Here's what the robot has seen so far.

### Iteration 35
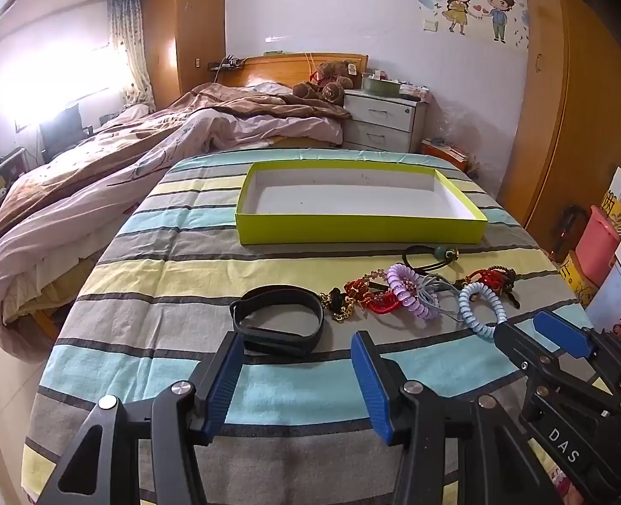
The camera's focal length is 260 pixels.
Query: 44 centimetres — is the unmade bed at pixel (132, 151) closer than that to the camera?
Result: nope
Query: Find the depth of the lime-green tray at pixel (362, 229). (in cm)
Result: 25 centimetres
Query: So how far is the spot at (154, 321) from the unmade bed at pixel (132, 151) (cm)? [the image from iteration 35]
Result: 85 centimetres

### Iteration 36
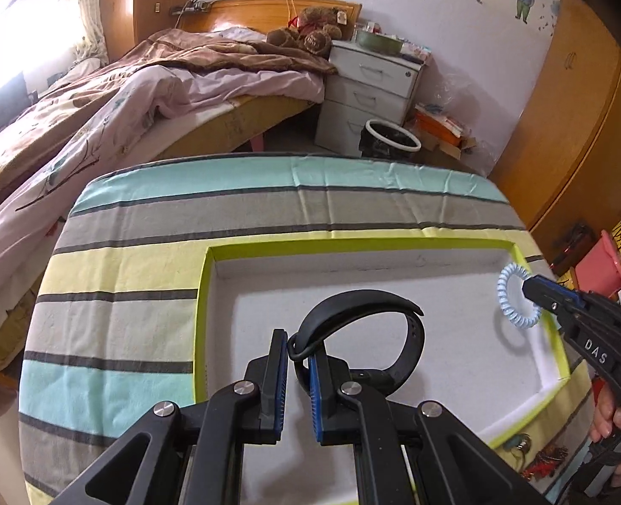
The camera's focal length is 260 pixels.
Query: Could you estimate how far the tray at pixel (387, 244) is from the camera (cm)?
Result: 18 centimetres
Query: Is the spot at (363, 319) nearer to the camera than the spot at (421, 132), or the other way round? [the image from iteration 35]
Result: the spot at (363, 319)
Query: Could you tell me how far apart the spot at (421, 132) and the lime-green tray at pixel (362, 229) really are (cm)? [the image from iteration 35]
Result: 150 centimetres
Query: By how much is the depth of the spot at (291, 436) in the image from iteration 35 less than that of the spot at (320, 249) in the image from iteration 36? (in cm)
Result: 5 centimetres
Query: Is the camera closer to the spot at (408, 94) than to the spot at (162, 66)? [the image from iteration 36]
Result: nope
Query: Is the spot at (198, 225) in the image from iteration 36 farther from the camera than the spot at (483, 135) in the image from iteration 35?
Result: nope
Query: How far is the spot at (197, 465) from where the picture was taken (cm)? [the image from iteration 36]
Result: 4 centimetres
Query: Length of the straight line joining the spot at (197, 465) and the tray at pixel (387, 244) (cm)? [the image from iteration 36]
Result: 17 centimetres
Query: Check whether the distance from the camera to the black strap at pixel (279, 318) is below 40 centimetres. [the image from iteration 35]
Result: yep
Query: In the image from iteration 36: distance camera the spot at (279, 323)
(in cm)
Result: 16 centimetres
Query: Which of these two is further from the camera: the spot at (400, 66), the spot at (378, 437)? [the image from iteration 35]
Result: the spot at (400, 66)
